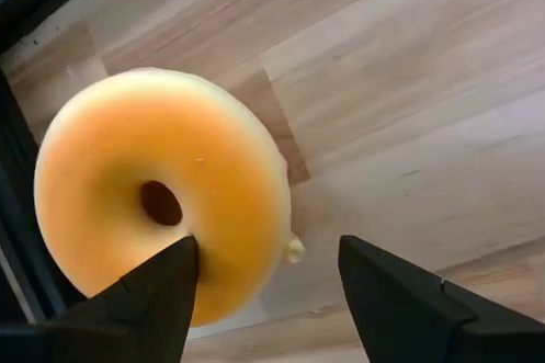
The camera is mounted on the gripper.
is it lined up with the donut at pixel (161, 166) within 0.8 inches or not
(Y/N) N
